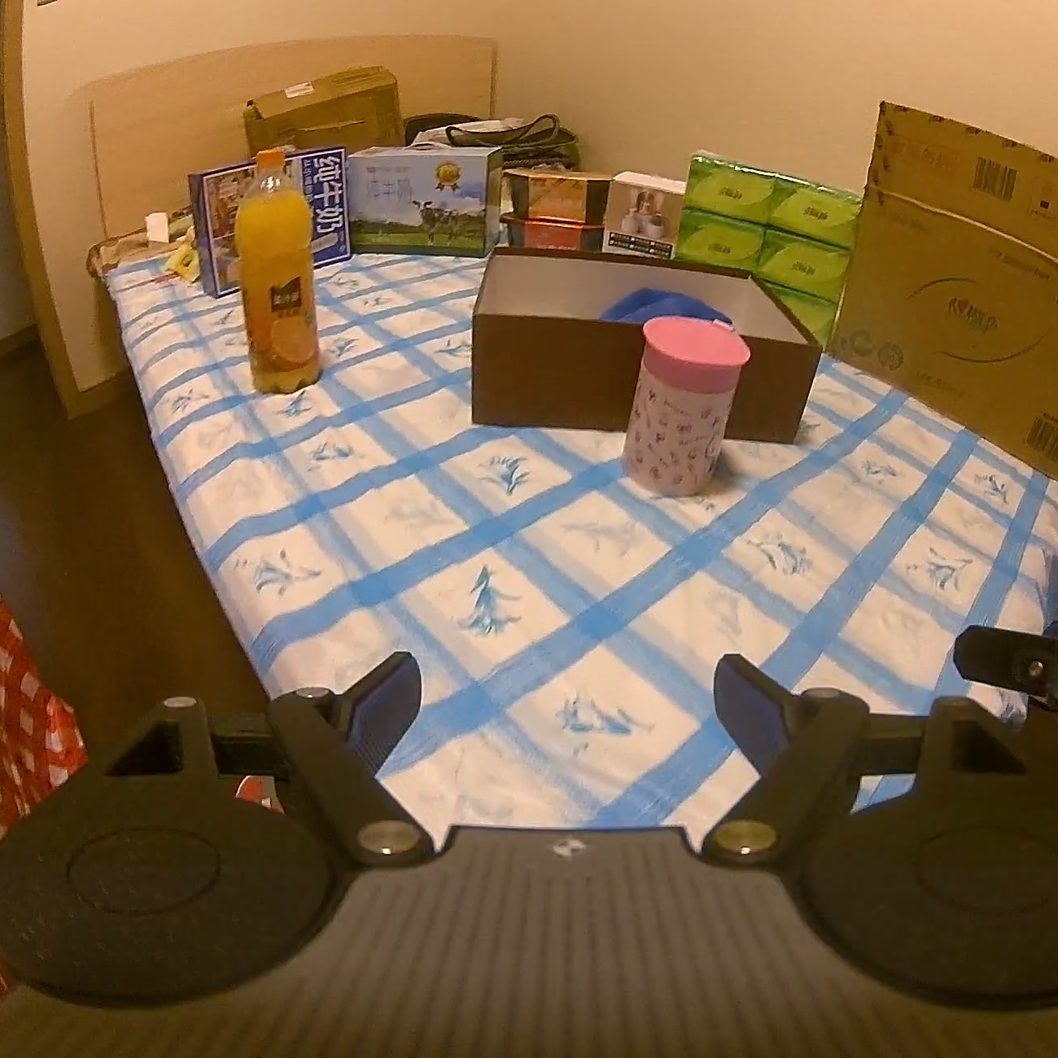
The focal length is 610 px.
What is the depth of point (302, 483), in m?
0.499
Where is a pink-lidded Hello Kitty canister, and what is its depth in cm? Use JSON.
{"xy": [690, 369], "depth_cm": 45.5}
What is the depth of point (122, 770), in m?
0.065
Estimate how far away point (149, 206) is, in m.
1.191
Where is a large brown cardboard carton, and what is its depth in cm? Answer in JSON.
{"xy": [998, 266], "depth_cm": 56.7}
